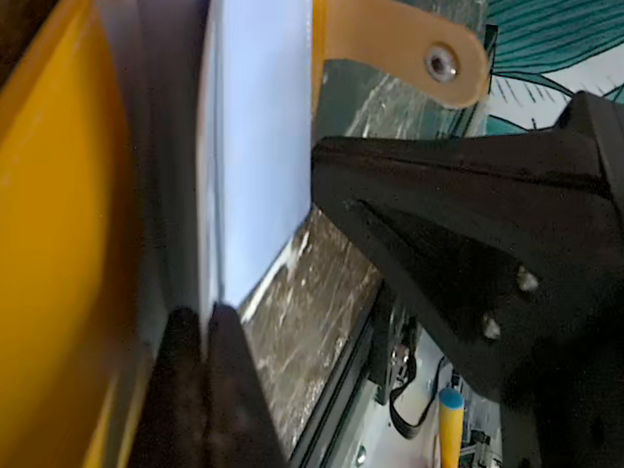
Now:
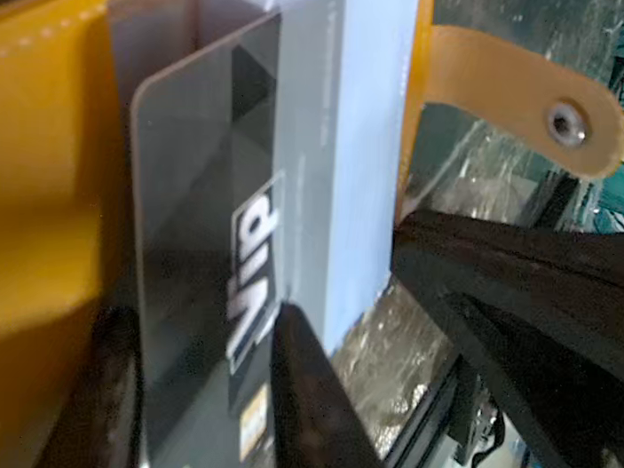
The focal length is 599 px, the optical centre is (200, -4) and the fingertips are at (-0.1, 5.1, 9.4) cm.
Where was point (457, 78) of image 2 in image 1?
[352, 34]
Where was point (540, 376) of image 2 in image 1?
[432, 269]
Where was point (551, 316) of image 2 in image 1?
[435, 206]
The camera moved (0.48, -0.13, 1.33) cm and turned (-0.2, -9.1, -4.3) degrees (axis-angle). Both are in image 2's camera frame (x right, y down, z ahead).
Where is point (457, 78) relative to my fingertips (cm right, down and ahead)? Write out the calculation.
Match in image 1: (352, 34)
Lens distortion: small, but non-square pixels can throw off triangulation
Depth by eye: about 15.5 cm
Right of the camera = (x - centre x) * depth / focal length = (457 - 200) * 15.5 / 599 = 6.7 cm
Down from the camera = (y - centre y) * depth / focal length = (78 - (-4)) * 15.5 / 599 = 2.1 cm
From the fingertips = (right, down, depth) - fingertips = (6.7, 2.1, 15.5) - (-0.1, 5.1, 9.4) = (6.8, -3.0, 6.1) cm
Between the fingers? no
